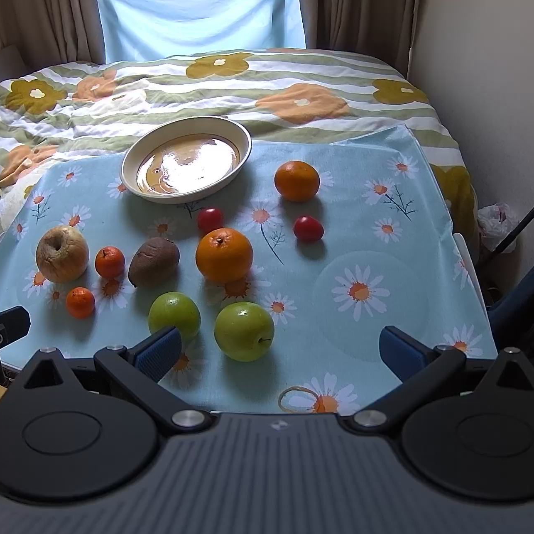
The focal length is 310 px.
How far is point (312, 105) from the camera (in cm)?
87.0
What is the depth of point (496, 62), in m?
0.637
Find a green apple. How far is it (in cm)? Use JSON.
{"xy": [244, 331], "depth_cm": 25.7}
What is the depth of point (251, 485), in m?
0.040
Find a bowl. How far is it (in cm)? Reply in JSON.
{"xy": [187, 195], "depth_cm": 37.1}
